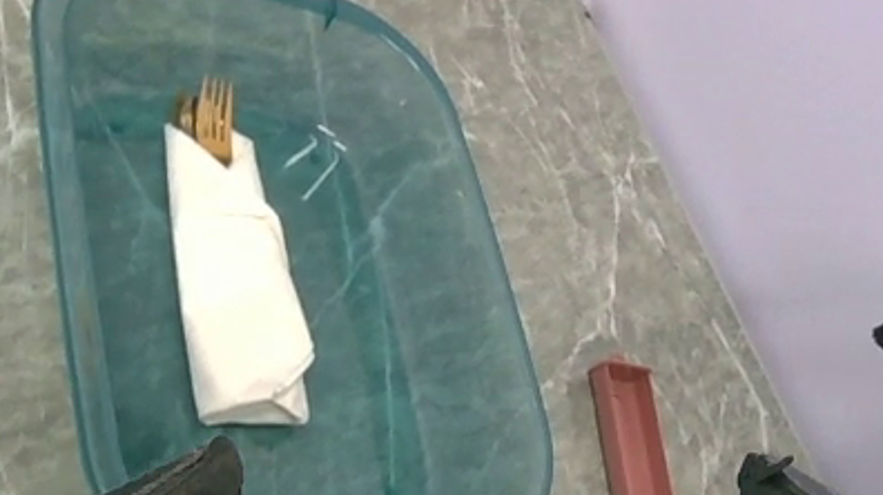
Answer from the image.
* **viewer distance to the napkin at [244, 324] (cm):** 47.9
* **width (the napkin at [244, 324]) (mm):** 63
